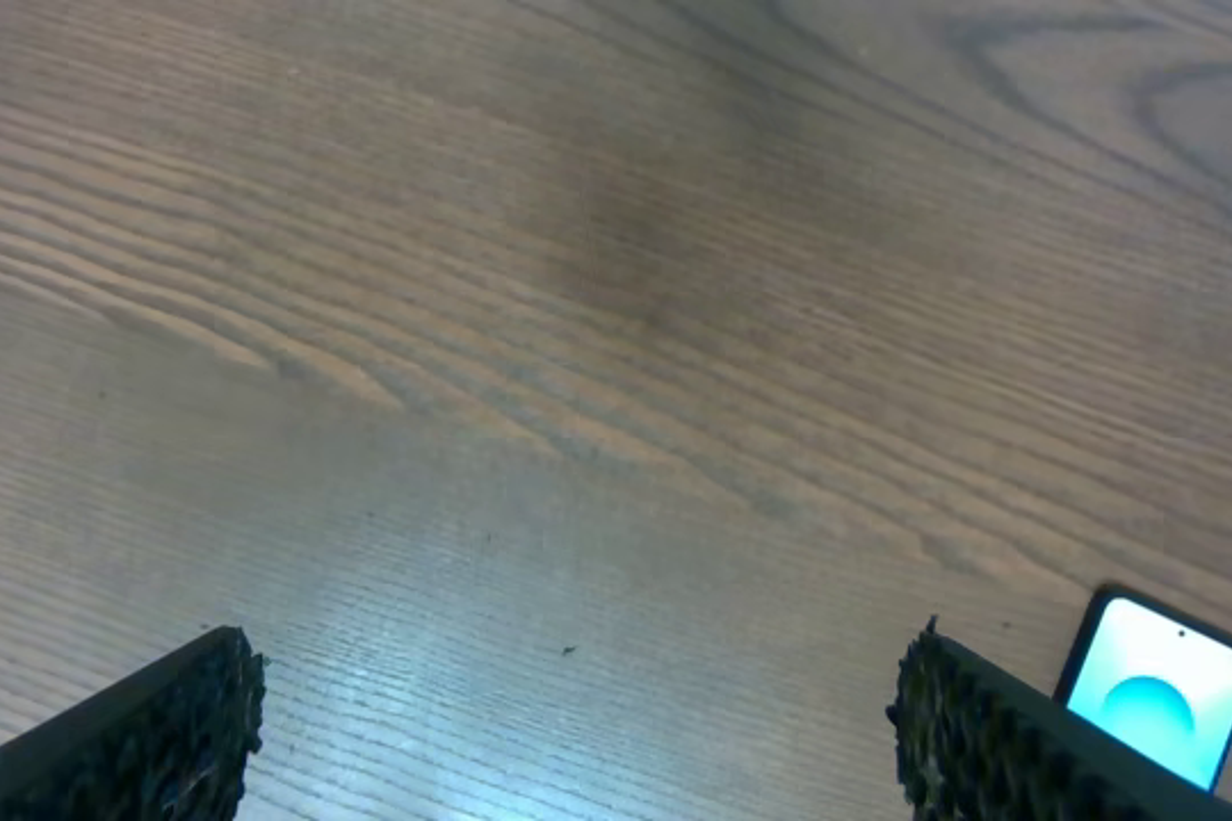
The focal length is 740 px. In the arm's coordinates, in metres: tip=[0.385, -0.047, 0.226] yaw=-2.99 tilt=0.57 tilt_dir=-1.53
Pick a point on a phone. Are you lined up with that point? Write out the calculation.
Phone: pixel (1160, 671)
Going straight down, the gripper lands at: (542, 544)
Error right in the picture: about 0.273 m
Error up in the picture: about -0.053 m
Picture right, in the arm's axes = (cos(yaw), sin(yaw)) = (cos(-2.99), sin(-2.99)) = (-0.989, -0.151)
Picture up, in the arm's axes = (-sin(yaw), cos(yaw)) = (0.151, -0.989)
Move = error right * picture right + error up * picture up = 0.273 * (-0.989, -0.151) + (-0.053) * (0.151, -0.989) = (-0.278, 0.011) m
Target = tip + move = (0.385, -0.047) + (-0.278, 0.011) = (0.107, -0.036) m
Length of the move = sqrt((-0.278)^2 + 0.011^2) = 0.278 m
Lined up (within 0.02 m)? 0.278 >= 0.02, so no
